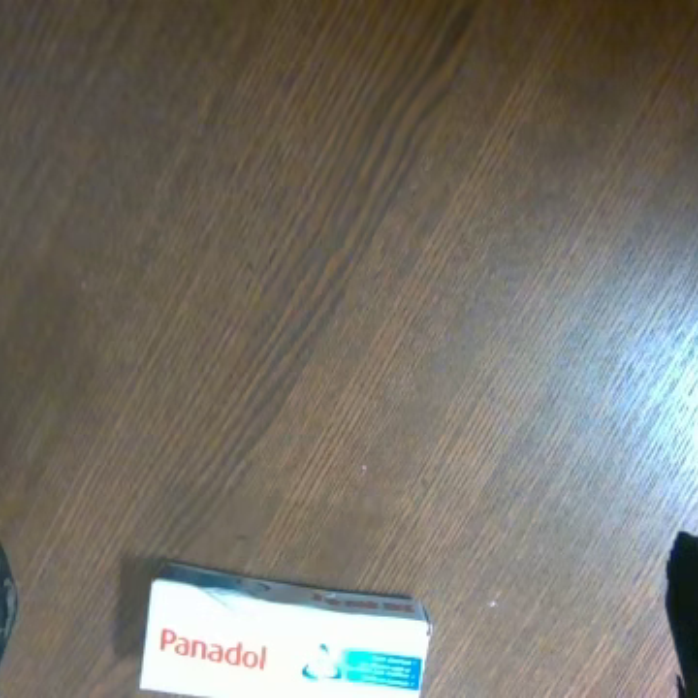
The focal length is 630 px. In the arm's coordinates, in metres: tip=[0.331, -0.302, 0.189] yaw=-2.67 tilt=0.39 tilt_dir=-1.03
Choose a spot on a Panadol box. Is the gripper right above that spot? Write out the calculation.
Panadol box: at (247, 636)
Spot straight below the gripper: (331, 406)
Error right in the picture ≈ -0.036 m
Error up in the picture ≈ -0.095 m
Picture right, in the arm's axes = (cos(yaw), sin(yaw)) = (cos(-2.67), sin(-2.67)) = (-0.891, -0.454)
Picture up, in the arm's axes = (-sin(yaw), cos(yaw)) = (0.454, -0.891)
Move = error right × picture right + error up × picture up = -0.036 × (-0.891, -0.454) + (-0.095) × (0.454, -0.891) = (-0.011, 0.101) m
Target = tip + move = (0.331, -0.302) + (-0.011, 0.101) = (0.320, -0.201) m
Length of the move = √((-0.011)² + 0.101²) = 0.102 m
Lined up (within 0.02 m)? 0.102 ≥ 0.02, so no
